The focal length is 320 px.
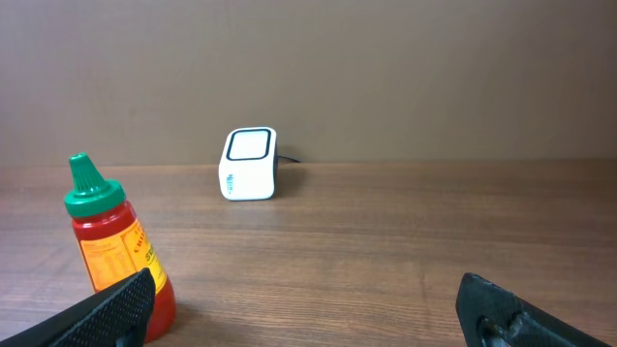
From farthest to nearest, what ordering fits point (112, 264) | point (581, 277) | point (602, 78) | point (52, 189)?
point (52, 189)
point (602, 78)
point (581, 277)
point (112, 264)

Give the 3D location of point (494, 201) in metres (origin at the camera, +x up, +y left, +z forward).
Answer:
(-0.041, -0.276, 0.466)

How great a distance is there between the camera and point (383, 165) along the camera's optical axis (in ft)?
1.98

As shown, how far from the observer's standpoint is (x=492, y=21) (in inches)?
19.09

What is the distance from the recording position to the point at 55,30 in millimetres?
577

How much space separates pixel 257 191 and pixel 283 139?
15.5 centimetres

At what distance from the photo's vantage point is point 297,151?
63.1 centimetres

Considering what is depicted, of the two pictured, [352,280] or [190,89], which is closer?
[352,280]

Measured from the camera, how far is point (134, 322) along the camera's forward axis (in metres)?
0.08

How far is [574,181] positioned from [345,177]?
365 millimetres

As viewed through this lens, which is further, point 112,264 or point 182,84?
point 182,84

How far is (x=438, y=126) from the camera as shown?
0.57 metres

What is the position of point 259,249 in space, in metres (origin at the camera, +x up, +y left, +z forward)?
(-0.097, 0.063, 0.403)

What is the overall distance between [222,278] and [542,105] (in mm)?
578

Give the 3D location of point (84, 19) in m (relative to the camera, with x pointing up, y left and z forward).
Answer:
(0.280, 0.407, 0.562)

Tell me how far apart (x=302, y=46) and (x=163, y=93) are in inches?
11.44

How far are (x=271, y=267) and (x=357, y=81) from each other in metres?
0.35

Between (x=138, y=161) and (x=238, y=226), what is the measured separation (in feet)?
1.25

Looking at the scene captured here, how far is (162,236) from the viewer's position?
44.2 cm

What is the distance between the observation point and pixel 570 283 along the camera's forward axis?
0.32 metres

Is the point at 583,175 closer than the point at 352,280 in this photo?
No

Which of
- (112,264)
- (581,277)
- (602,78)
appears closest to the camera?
(112,264)

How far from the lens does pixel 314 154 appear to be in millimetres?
630
